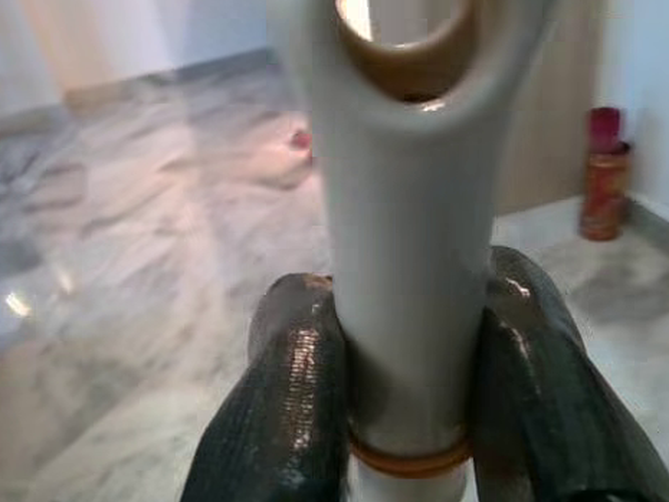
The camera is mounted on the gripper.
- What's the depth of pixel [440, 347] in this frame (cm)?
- about 7.6 cm
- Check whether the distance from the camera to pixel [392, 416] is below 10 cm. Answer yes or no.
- yes
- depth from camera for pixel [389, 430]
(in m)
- about 0.086 m
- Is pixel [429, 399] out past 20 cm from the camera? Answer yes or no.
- no
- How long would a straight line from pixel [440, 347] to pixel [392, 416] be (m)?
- about 0.015 m
